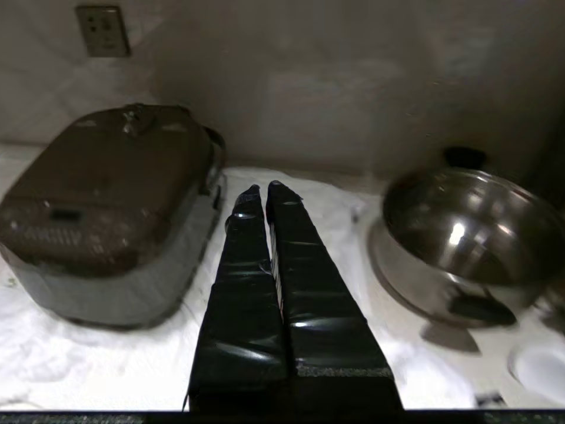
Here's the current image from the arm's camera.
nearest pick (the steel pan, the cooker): The cooker
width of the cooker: 0.289 metres
